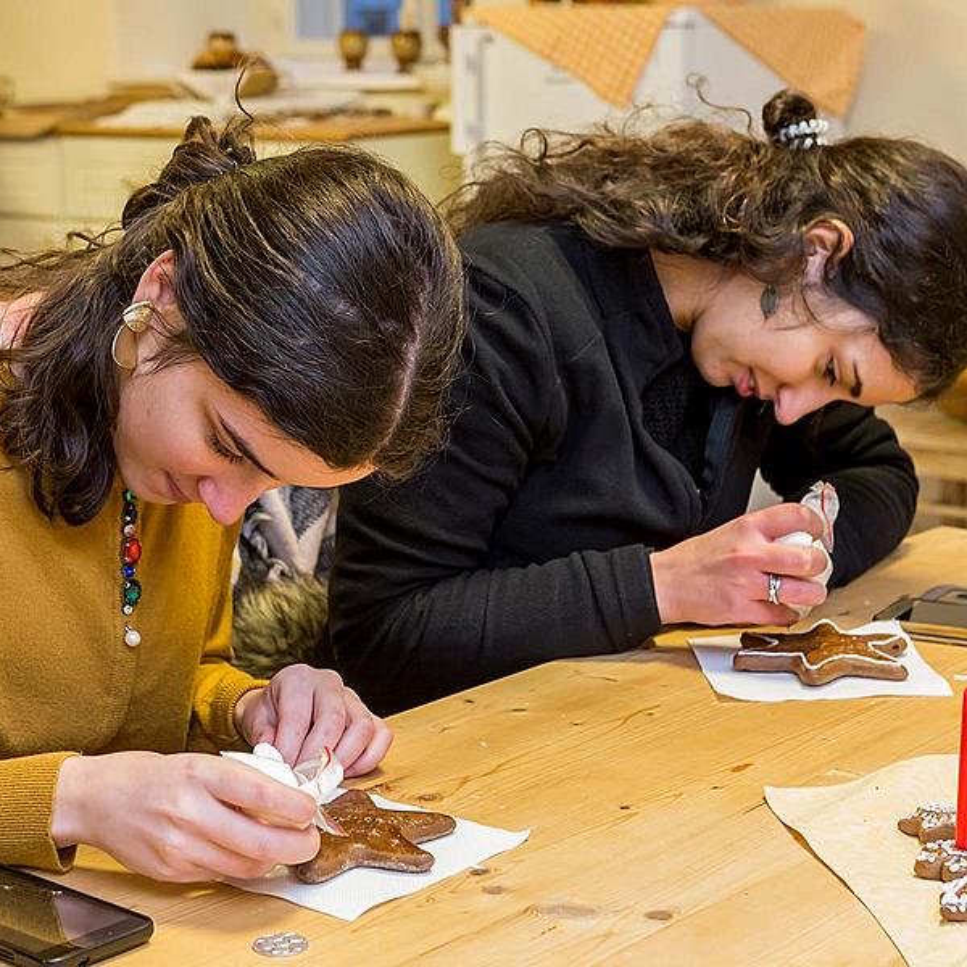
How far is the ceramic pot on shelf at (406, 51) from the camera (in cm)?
515.6
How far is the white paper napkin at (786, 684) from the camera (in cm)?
153.8
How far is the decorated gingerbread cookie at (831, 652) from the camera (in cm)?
156.1
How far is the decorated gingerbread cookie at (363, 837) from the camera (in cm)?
116.7
